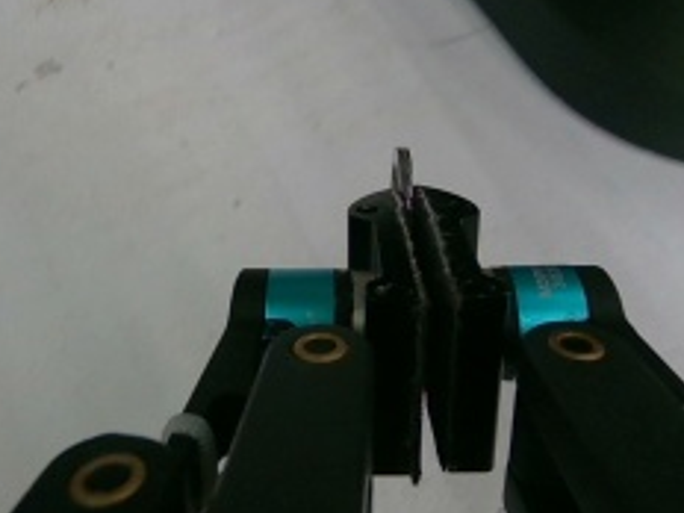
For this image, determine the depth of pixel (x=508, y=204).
About 189 millimetres.

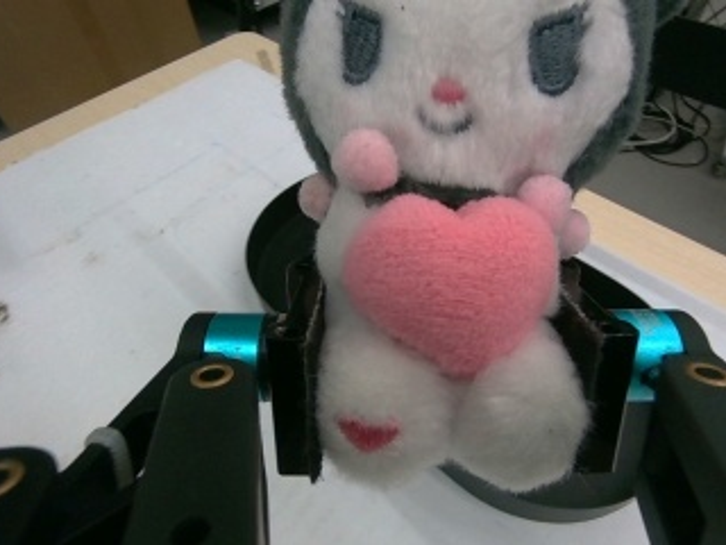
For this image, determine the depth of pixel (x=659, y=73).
About 179 millimetres.

